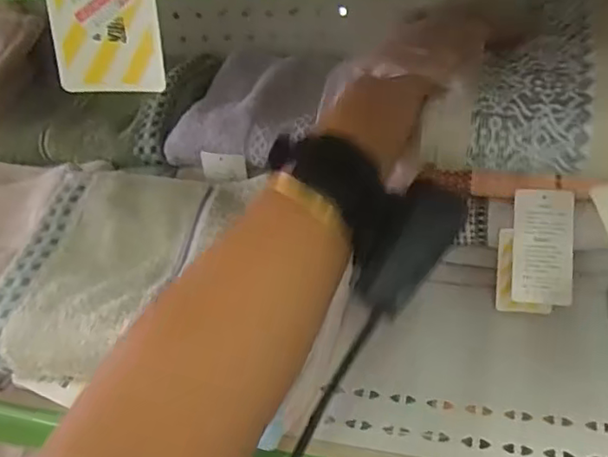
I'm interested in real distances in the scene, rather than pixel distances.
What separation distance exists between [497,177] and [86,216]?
0.980 feet

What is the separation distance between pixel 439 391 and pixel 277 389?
0.616 feet

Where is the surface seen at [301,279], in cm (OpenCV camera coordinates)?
(-0.1, 2.2, 26.8)

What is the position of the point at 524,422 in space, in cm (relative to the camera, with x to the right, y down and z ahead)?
(14.1, 12.4, 38.1)

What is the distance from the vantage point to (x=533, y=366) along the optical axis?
0.420 metres

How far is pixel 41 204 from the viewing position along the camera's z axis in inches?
18.53

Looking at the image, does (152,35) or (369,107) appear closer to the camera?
(152,35)

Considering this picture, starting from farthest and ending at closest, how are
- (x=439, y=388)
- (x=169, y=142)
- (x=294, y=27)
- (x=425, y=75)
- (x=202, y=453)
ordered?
(x=294, y=27) > (x=169, y=142) > (x=439, y=388) > (x=425, y=75) > (x=202, y=453)

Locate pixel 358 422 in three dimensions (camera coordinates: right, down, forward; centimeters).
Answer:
(3.7, 12.7, 39.8)

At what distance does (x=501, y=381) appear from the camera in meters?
0.412

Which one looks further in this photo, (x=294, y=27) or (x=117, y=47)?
(x=294, y=27)

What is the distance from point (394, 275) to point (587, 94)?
0.137 m

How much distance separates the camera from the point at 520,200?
0.421m

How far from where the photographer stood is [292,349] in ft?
0.869

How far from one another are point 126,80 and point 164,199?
24.5 cm

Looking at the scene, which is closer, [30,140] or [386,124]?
[386,124]

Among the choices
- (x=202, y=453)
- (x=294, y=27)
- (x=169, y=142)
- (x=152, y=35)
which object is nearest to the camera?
(x=152, y=35)

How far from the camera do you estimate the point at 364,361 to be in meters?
0.440

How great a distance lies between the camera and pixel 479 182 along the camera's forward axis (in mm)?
436

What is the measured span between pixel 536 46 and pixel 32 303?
1.123ft

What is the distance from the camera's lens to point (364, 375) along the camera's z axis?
1.415 ft

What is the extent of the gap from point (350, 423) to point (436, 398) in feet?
0.202

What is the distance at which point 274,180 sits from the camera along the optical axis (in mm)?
305
